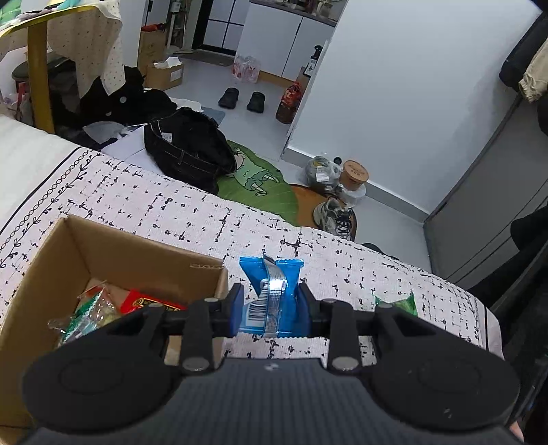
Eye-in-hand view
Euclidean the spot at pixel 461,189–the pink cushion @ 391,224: Not in the image
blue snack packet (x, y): 271,290
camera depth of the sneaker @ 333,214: 95.7 cm
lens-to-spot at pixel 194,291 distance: 21.4 cm
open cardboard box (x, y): 79,253
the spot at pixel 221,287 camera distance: 17.4 cm
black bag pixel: 188,151
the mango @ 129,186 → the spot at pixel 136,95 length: No mango in view
